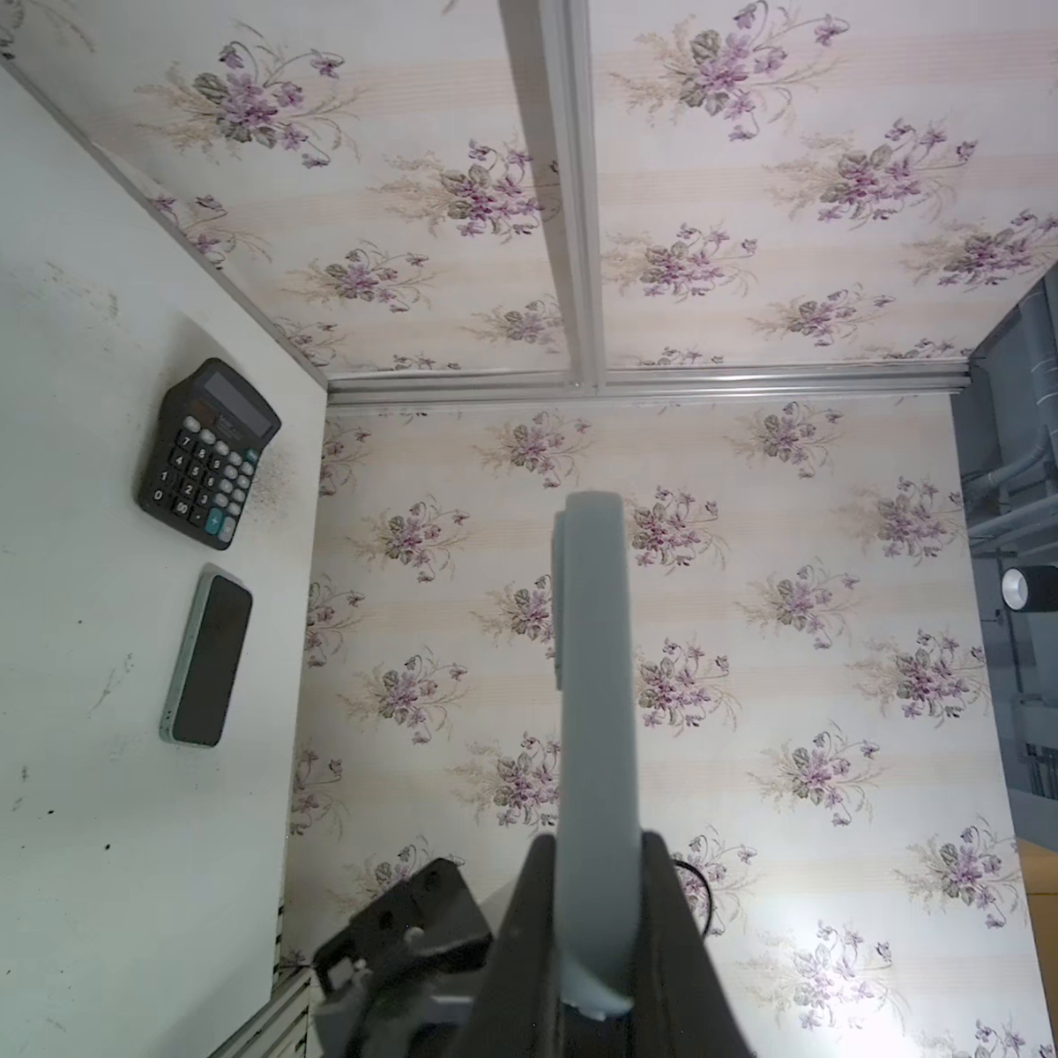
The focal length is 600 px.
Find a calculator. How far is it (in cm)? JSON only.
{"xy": [218, 424], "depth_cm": 56.8}
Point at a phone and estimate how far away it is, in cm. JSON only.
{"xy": [200, 692], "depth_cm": 56.1}
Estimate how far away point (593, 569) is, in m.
0.089
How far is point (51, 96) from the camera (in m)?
0.452
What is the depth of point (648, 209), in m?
0.616
